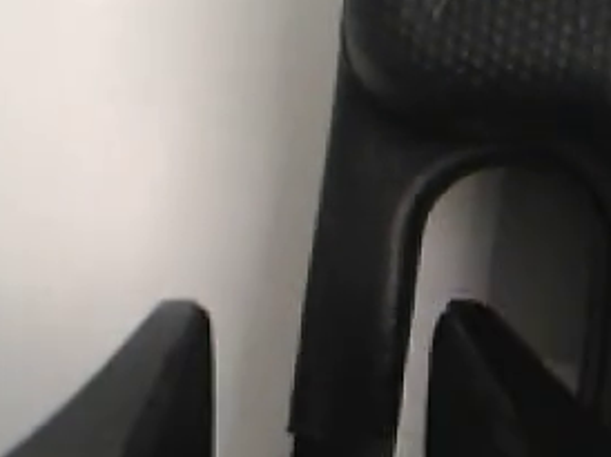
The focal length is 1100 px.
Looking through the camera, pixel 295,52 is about 17.3 centimetres away.
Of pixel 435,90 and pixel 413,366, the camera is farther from pixel 413,366.
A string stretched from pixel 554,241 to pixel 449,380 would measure 6.3 centimetres.
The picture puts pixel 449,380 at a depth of 10.6 centimetres.
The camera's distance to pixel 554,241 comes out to 16.3 centimetres.
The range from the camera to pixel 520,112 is 11.9 centimetres.
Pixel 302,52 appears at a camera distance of 17.3 centimetres.
